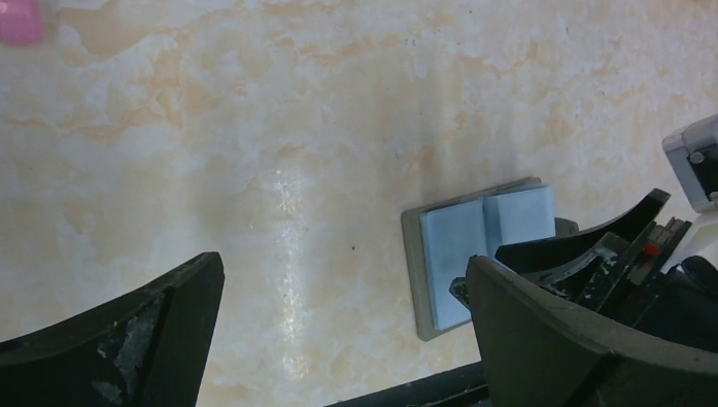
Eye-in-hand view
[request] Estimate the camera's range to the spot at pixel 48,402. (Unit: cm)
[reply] 6.1 centimeters
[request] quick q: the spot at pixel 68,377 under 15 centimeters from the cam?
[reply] Yes
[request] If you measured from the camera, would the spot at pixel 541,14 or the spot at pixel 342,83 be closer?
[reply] The spot at pixel 342,83
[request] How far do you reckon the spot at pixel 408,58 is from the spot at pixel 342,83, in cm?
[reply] 6.3 centimeters
